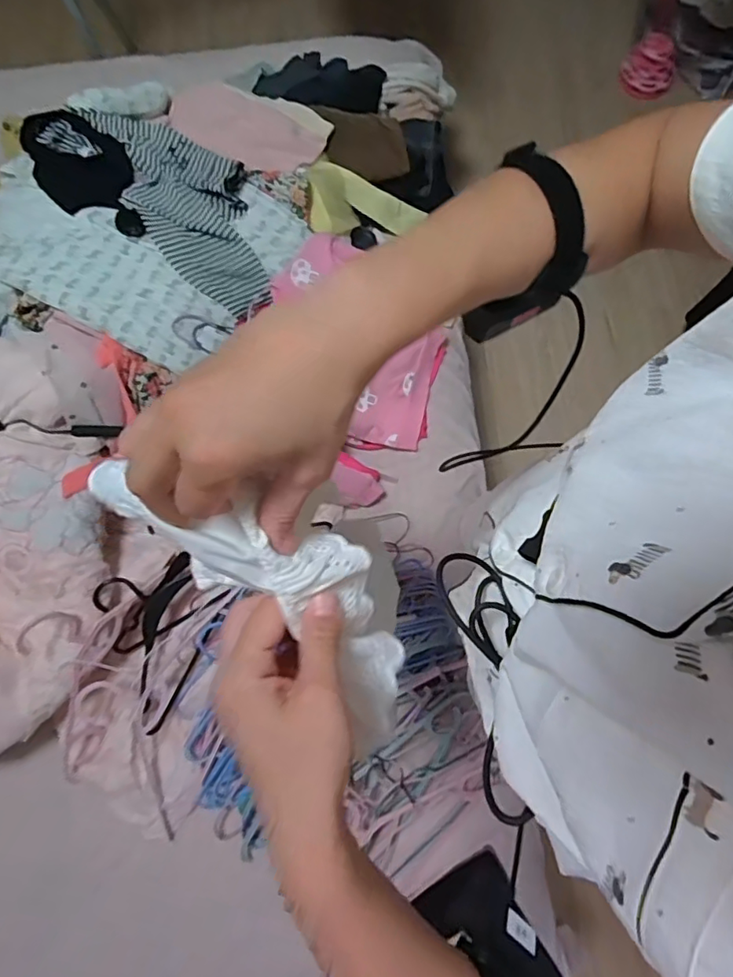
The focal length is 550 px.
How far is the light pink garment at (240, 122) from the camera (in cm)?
95.2
